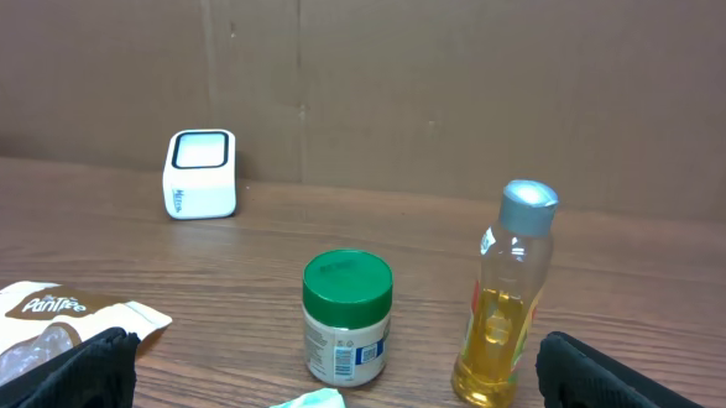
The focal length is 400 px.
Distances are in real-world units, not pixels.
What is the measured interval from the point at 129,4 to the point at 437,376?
0.638 m

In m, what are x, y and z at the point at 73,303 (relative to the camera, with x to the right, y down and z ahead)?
(-0.234, 0.081, 0.312)

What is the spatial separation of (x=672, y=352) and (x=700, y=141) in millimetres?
342

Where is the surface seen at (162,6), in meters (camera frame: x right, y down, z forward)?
(-0.290, -0.285, 0.563)

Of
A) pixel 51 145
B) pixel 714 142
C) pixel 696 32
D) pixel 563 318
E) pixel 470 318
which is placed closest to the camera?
pixel 470 318

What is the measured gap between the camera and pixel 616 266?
0.472 metres

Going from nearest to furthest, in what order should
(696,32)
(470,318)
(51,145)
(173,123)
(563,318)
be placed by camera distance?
(470,318), (563,318), (696,32), (173,123), (51,145)

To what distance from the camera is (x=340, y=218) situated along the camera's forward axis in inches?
21.61

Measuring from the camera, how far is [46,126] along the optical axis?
67.9 centimetres

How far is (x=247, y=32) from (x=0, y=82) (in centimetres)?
46.6

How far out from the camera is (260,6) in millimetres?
547

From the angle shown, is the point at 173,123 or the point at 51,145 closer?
the point at 173,123

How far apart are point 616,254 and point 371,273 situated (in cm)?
36.7

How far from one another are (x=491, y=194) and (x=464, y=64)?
19.7cm

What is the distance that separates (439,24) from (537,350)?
407 mm

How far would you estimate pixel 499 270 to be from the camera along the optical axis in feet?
0.832

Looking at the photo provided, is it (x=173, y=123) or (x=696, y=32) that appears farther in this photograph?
(x=173, y=123)

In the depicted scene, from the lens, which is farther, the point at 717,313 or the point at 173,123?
the point at 173,123

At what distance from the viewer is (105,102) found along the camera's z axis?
643 millimetres

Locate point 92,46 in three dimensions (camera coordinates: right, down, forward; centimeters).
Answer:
(-42.4, -24.7, 60.5)

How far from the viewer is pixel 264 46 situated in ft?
1.867

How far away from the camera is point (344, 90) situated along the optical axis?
1.908 ft

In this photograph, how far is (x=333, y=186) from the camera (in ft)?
2.127
